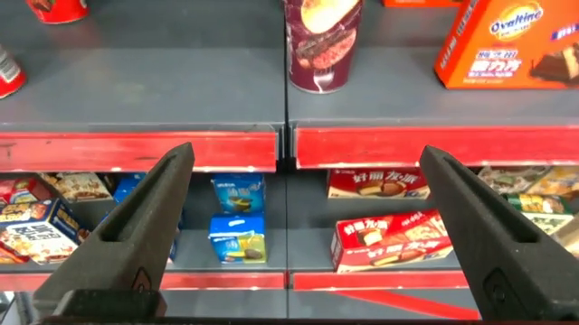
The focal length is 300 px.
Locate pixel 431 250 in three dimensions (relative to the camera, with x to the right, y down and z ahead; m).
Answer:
(0.266, 0.160, 0.543)

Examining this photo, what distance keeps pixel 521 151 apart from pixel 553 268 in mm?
266

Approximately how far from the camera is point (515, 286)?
2.84 inches

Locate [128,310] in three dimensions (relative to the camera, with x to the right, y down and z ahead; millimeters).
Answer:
(-32, 30, 60)

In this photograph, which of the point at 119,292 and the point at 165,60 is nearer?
the point at 119,292

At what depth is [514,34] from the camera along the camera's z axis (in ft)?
0.84

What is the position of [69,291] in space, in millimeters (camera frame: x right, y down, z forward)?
(-47, 28, 64)

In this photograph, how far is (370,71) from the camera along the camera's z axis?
323mm

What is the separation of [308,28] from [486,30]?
0.15 meters

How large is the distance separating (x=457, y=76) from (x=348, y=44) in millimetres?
115

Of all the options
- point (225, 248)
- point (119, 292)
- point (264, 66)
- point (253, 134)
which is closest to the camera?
point (119, 292)

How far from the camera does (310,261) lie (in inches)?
22.76

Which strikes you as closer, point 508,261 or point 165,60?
point 508,261

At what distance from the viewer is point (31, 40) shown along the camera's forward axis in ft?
1.18

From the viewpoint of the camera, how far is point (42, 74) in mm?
318

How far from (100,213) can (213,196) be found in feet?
0.76

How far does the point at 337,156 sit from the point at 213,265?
38.0 centimetres

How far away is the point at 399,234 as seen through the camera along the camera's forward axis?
1.678 feet

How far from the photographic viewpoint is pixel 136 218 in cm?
8.7

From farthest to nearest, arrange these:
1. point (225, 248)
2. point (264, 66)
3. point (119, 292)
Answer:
point (225, 248) → point (264, 66) → point (119, 292)

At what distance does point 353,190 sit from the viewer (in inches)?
25.77

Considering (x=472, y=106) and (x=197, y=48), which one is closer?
(x=472, y=106)

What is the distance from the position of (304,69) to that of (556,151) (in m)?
0.25
